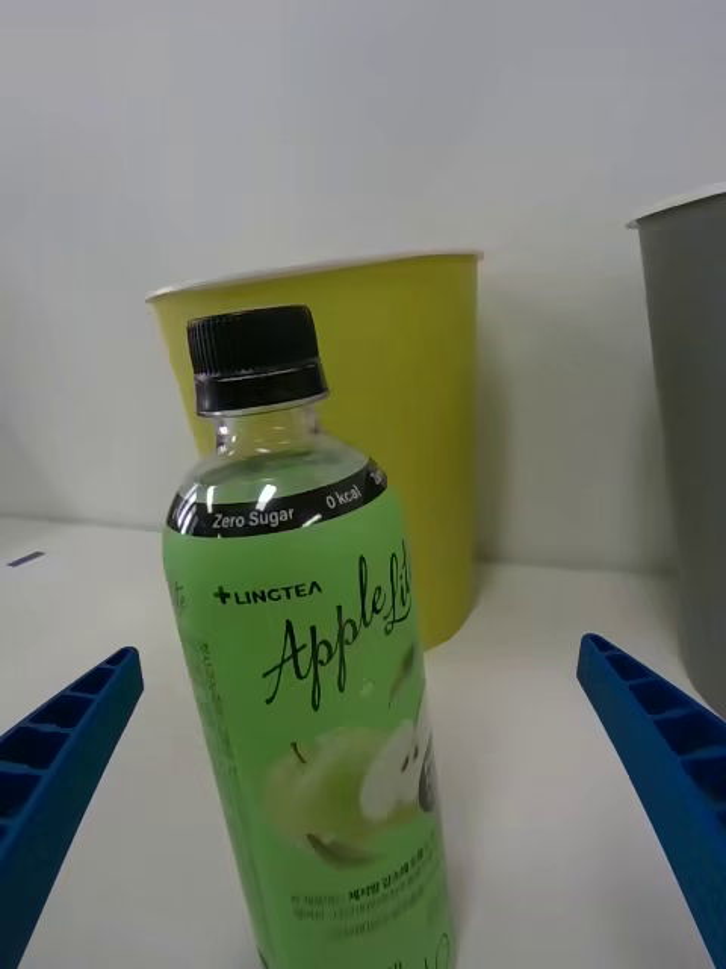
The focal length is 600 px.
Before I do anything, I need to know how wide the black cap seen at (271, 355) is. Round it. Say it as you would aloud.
Three centimetres.
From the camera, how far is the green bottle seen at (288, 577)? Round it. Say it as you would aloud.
Thirteen centimetres.
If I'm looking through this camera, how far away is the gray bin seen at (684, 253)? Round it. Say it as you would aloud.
Twenty-two centimetres.
